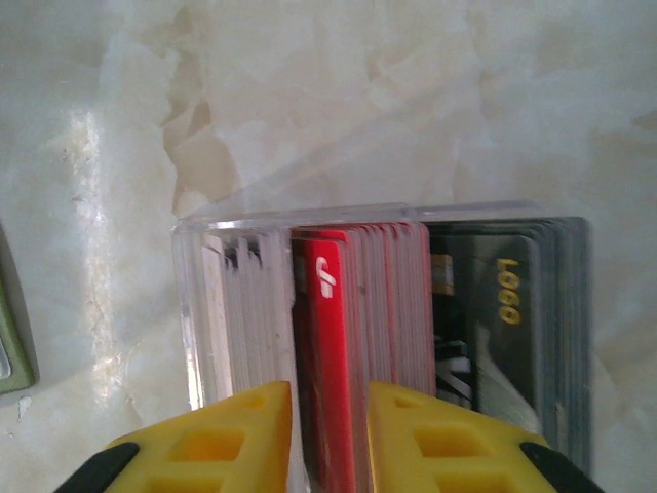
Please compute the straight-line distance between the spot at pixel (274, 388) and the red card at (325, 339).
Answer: 0.022 m
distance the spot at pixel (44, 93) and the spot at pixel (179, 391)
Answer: 0.132 m
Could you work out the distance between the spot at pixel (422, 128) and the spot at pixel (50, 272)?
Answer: 0.162 m
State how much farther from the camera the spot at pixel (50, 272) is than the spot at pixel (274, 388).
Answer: 0.080 m
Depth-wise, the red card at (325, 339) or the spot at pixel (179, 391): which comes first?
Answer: the red card at (325, 339)
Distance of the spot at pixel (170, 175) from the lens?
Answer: 0.161 m
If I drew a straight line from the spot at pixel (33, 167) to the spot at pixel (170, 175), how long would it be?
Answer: 0.056 m
